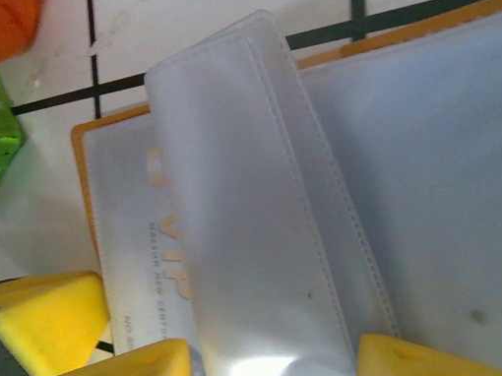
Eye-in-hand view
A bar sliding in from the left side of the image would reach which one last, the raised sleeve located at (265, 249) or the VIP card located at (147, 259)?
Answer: the raised sleeve
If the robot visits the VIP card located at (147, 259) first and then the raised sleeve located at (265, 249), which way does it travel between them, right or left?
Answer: right
